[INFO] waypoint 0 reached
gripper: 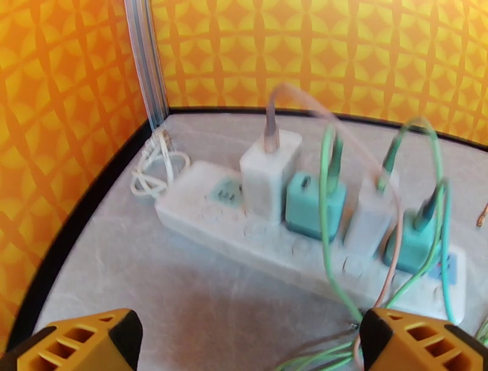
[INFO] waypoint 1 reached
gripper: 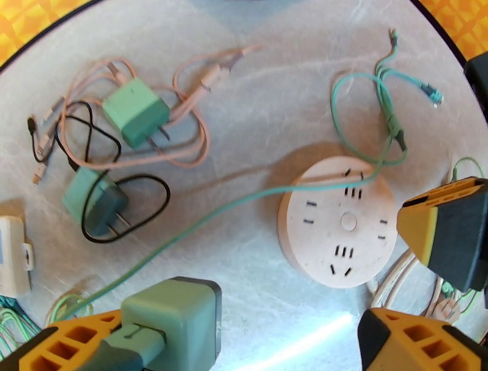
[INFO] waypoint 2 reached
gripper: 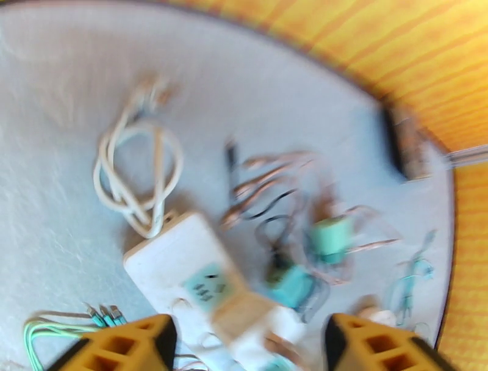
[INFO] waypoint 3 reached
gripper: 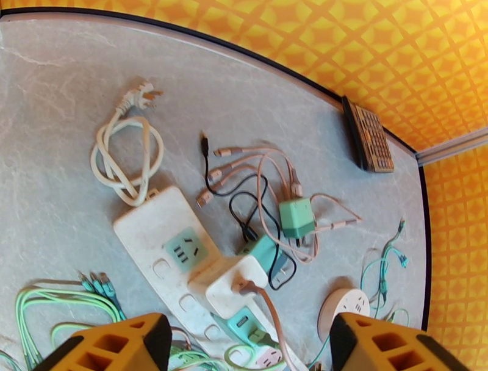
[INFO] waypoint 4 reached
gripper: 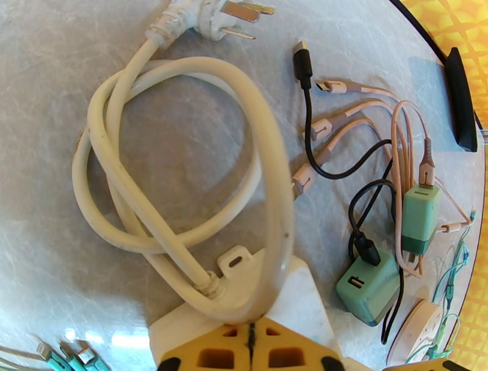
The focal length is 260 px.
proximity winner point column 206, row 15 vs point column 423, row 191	point column 206, row 15
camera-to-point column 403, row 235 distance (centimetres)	17
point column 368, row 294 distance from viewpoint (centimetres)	13
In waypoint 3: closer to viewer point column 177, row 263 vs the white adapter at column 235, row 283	white adapter at column 235, row 283
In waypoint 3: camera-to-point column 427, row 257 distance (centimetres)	60
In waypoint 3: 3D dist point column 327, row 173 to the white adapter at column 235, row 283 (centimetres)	28
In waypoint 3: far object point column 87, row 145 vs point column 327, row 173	point column 327, row 173
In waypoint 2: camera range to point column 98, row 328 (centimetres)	18
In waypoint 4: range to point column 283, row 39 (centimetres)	13
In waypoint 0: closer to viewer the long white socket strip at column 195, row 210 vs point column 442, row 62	long white socket strip at column 195, row 210
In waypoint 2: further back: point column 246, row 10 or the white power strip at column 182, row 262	point column 246, row 10
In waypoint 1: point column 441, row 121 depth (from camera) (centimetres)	25
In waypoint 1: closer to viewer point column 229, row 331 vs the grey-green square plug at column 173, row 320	grey-green square plug at column 173, row 320
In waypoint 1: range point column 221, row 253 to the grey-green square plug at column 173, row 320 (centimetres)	13
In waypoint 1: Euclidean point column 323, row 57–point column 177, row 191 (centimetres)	20
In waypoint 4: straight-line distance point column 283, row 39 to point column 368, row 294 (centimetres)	16
